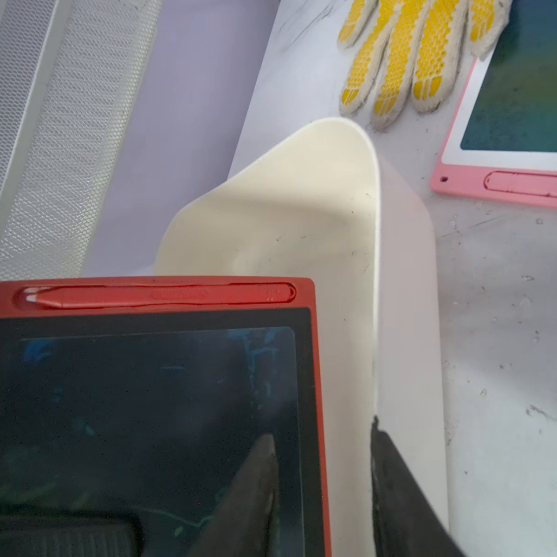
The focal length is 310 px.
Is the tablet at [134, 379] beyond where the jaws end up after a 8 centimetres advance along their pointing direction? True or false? false
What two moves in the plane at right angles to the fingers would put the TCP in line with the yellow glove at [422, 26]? right: 7.1 centimetres / up: 13.5 centimetres
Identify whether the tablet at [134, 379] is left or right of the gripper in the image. left
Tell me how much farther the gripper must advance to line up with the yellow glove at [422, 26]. 20.8 centimetres
